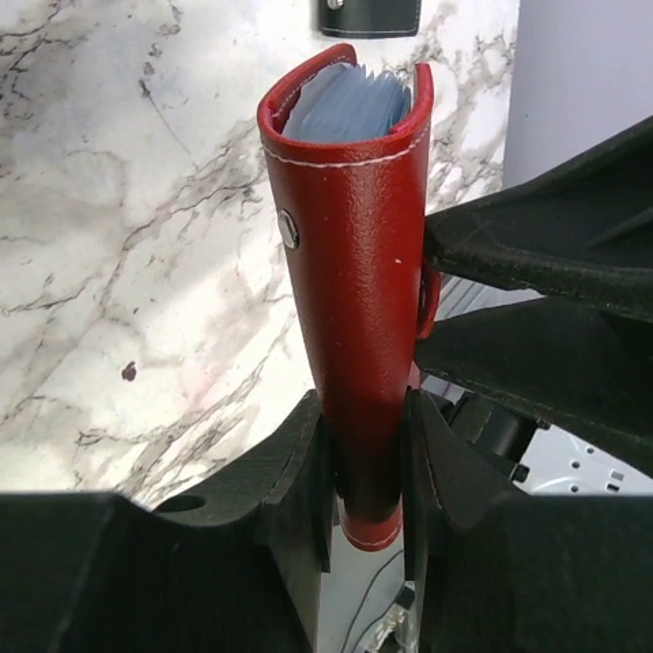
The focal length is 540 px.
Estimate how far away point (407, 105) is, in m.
0.094
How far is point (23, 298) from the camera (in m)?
0.192
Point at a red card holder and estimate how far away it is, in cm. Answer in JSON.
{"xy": [350, 197], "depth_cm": 8.1}
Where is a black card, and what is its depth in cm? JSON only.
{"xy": [343, 19], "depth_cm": 26.8}
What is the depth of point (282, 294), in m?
0.325
